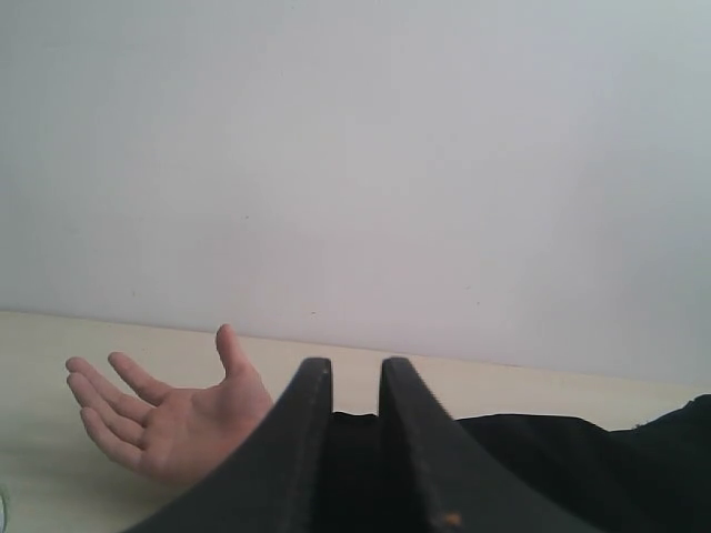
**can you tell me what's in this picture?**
a person's arm in a dark sleeve rests on a pale surface with the palm turned up, in front of a plain whitish wall, with two dark gripper fingers in the foreground.

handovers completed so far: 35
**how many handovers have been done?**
35 handovers

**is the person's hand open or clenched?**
open

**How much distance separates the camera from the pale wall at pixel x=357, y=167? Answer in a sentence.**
From the lens, the pale wall at pixel x=357, y=167 is about 66.7 cm away.

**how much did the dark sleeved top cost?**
can't tell from a photo

